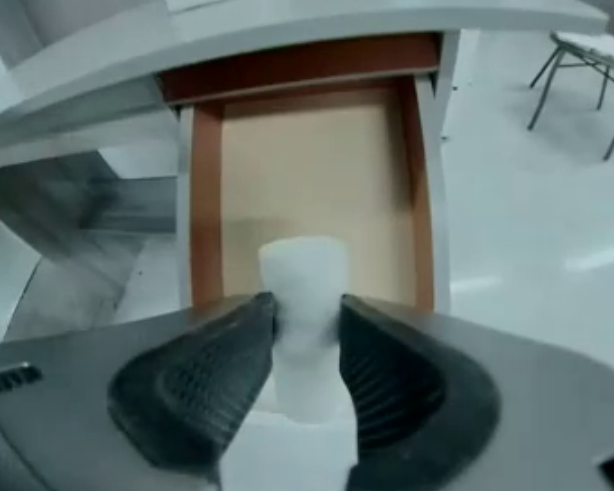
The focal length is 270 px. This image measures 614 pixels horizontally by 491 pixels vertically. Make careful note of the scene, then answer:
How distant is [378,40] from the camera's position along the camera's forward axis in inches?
5.12

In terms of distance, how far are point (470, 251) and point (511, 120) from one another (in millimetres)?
742

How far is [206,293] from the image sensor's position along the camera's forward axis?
0.22 meters

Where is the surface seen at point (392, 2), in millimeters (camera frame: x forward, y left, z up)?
(88, -41, 107)

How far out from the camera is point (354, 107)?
21.3cm

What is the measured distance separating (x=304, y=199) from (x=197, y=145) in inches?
3.89

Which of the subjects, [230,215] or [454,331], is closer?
[454,331]

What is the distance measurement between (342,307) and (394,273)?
122 millimetres

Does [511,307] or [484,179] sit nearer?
[511,307]

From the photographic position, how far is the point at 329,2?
99 mm

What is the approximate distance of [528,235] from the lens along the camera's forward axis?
0.74 meters

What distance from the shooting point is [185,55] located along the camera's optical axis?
10.3cm

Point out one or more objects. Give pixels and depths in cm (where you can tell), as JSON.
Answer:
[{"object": "chair", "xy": [600, 60]}, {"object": "desk drawer", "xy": [306, 183], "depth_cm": 22.7}]

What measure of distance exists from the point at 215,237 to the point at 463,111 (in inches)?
50.61

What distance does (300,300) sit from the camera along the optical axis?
12.1 cm

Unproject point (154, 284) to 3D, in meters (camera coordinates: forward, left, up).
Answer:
(0.871, 0.506, -0.150)

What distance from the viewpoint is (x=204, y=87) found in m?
0.16

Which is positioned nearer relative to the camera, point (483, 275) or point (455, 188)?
point (483, 275)
